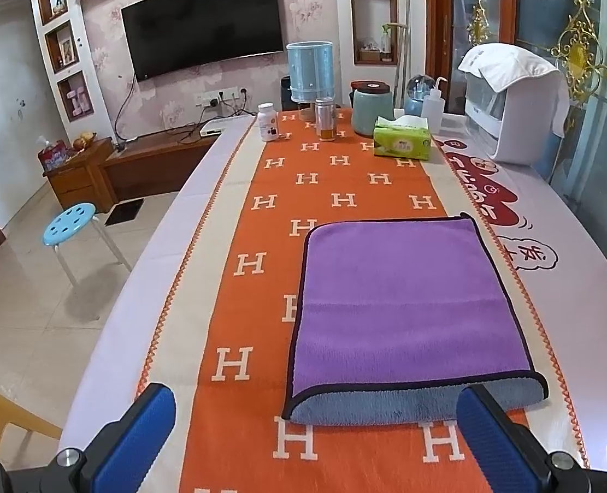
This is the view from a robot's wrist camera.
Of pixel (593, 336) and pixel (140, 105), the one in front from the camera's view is pixel (593, 336).
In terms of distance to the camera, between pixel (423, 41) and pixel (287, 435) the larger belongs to pixel (423, 41).
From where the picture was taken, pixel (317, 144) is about 0.845 meters away.
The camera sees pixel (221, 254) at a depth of 0.534 meters.
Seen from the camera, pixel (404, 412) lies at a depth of 0.294 meters.
